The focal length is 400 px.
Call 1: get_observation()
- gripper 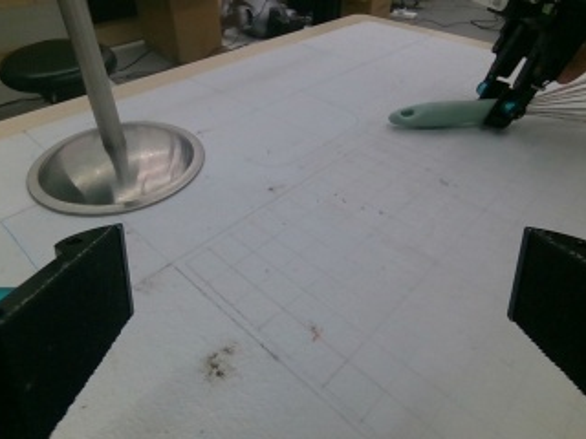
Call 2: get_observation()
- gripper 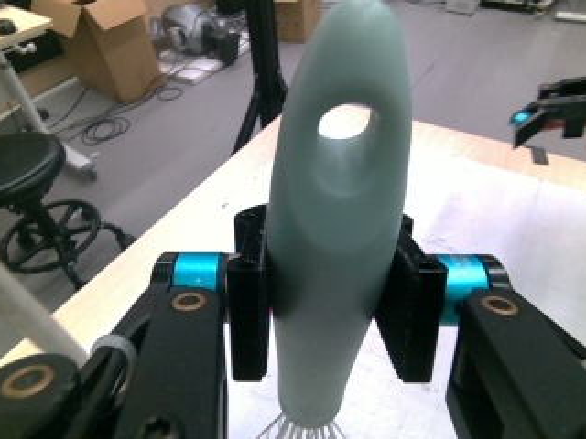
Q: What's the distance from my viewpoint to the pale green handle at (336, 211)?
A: 79 millimetres.
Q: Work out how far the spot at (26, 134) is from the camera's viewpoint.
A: 1144 millimetres.
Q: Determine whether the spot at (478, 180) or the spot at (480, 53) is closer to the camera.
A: The spot at (478, 180).
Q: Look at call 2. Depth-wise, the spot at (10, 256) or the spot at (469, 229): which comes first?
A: The spot at (469, 229).
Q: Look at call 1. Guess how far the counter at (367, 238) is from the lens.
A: 282 millimetres.
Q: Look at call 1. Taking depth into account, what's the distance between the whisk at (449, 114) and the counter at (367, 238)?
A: 205 millimetres.
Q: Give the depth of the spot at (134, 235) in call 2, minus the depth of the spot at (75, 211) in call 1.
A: 1140 millimetres.
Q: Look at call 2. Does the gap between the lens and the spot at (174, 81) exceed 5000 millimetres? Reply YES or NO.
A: NO.
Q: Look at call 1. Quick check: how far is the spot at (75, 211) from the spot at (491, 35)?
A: 3256 millimetres.
